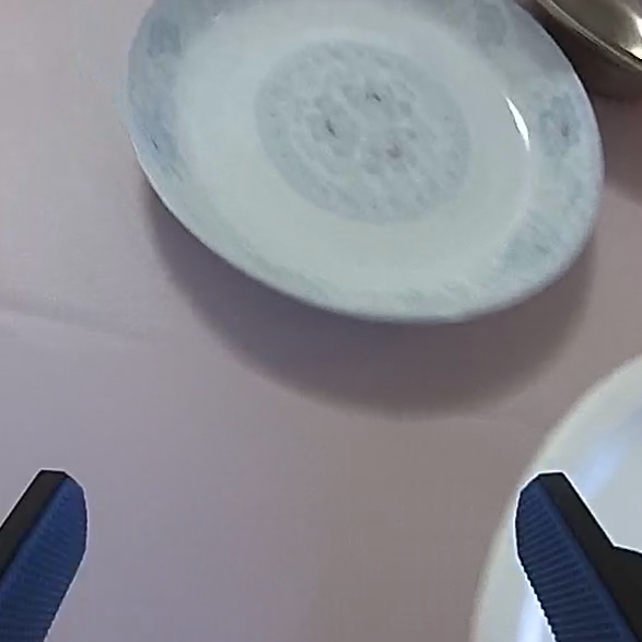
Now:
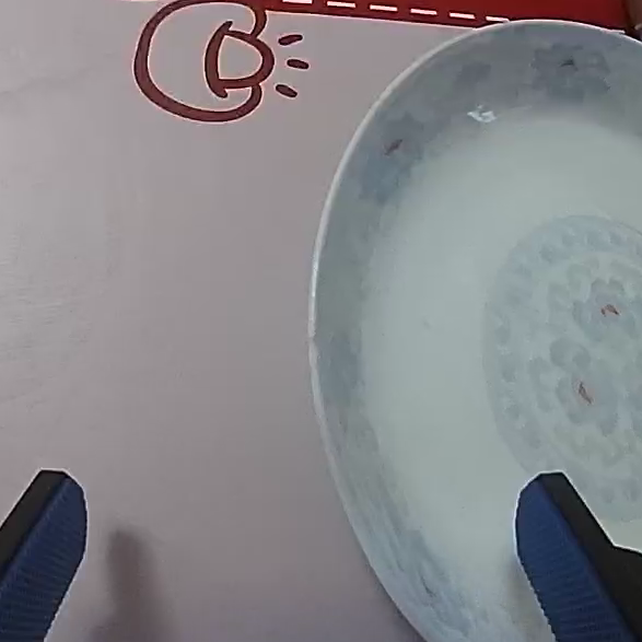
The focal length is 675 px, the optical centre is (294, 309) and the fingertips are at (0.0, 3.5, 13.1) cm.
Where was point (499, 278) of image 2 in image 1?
[298, 54]
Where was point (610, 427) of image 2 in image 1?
[344, 155]
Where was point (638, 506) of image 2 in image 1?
[348, 210]
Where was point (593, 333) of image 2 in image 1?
[354, 102]
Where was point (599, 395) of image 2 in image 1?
[343, 135]
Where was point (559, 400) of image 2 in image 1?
[308, 123]
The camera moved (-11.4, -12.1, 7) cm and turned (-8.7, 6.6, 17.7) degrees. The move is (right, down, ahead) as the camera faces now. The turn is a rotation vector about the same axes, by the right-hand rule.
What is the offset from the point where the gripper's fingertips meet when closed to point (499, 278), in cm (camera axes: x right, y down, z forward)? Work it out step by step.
Match in image 1: (298, 54)
Lens distortion: significant, but it mostly cancels in the depth
Without the rotation = (298, 54) rotated by (8.7, -6.6, -17.7) degrees = (117, -49)
Parallax in x = 117 − 499 = -382 px
Pixels from centre = 117 − 294 = -177 px
Depth = (focal length × move right − pixels from centre × move ahead) / parallax = (675 × (-11.4) − (-177) × 7) / (-382) = (-7695 − (-1239)) / (-382) = -6456 / (-382) = 16.9 cm
Right of the camera ≈ 5.3 cm
Down from the camera ≈ -0.8 cm
Offset = (right, down, depth) − fingertips = (5.3, -0.8, 16.9) − (0.0, 3.5, 13.1) = (5.3, -4.3, 3.8) cm
Between the fingers? no
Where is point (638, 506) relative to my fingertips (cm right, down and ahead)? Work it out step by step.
Match in image 1: (348, 210)
Lens distortion: too large to triangulate
Estimated depth ≈ 15.7 cm
Right of the camera ≈ 9.1 cm
Down from the camera ≈ 5.2 cm
Offset = (right, down, depth) − fingertips = (9.1, 5.2, 15.7) − (0.0, 3.5, 13.1) = (9.1, 1.7, 2.6) cm
Between the fingers? no
